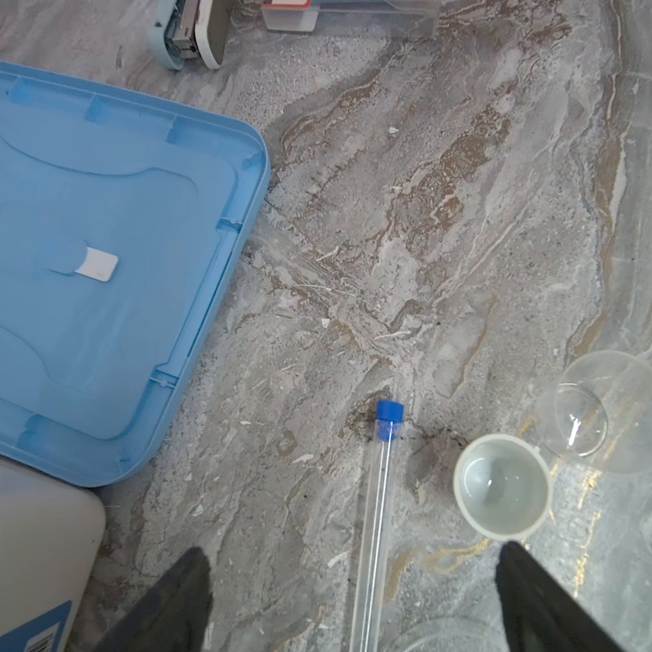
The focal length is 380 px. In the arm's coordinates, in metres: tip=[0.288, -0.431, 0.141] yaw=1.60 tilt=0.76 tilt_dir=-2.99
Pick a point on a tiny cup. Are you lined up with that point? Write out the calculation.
Tiny cup: pixel (500, 473)
Spot straight below the gripper: (375, 513)
Offset right in the picture ≈ 0.070 m
Offset up in the picture ≈ 0.019 m
Picture right, in the arm's axes = (cos(yaw), sin(yaw)) = (cos(1.60), sin(1.60)) = (-0.029, 1.000)
Picture up, in the arm's axes = (-sin(yaw), cos(yaw)) = (-1.000, -0.029)
Move = offset right · picture right + offset up · picture up = 0.070 · (-0.029, 1.000) + 0.019 · (-1.000, -0.029) = (-0.021, 0.069) m
Goal = tip + move = (0.288, -0.431) + (-0.021, 0.069) = (0.267, -0.362) m
Distance to move = √((-0.021)² + 0.069²) = 0.072 m
Lined up (within 0.02 m)? 0.072 ≥ 0.02, so no
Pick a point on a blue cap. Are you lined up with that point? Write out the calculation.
Blue cap: pixel (390, 410)
Spot straight below the gripper: (375, 513)
Offset right in the picture ≈ 0.011 m
Offset up in the picture ≈ 0.052 m
Picture right, in the arm's axes = (cos(yaw), sin(yaw)) = (cos(1.60), sin(1.60)) = (-0.029, 1.000)
Picture up, in the arm's axes = (-sin(yaw), cos(yaw)) = (-1.000, -0.029)
Move = offset right · picture right + offset up · picture up = 0.011 · (-0.029, 1.000) + 0.052 · (-1.000, -0.029) = (-0.052, 0.009) m
Goal = tip + move = (0.288, -0.431) + (-0.052, 0.009) = (0.236, -0.422) m
Distance to move = √((-0.052)² + 0.009²) = 0.053 m
Lined up (within 0.02 m)? 0.053 ≥ 0.02, so no
